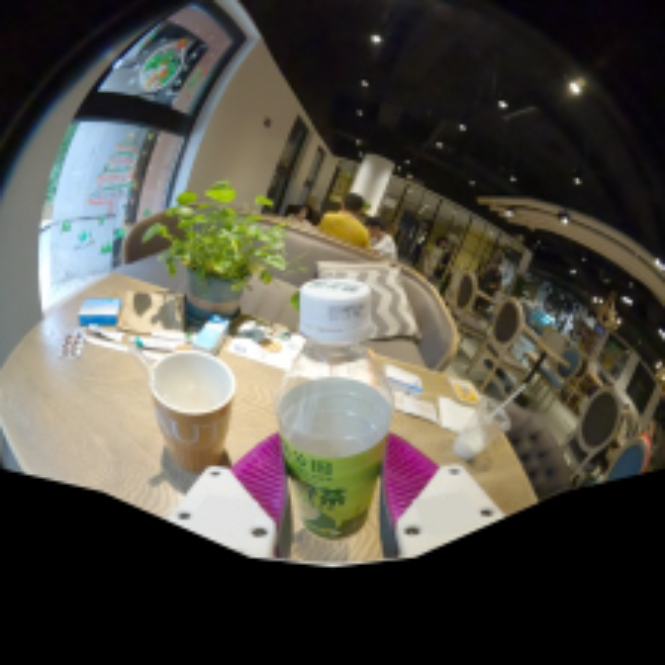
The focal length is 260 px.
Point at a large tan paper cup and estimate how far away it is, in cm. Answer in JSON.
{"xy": [191, 390], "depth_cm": 25.8}
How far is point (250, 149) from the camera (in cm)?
204.0
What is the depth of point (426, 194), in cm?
532.3
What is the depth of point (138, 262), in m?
0.994
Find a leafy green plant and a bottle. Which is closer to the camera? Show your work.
Leafy green plant: pixel (221, 241), depth ≈ 43.0 cm
Bottle: pixel (336, 399), depth ≈ 9.4 cm
Compare the depths: 9.4 < 43.0
Answer: bottle
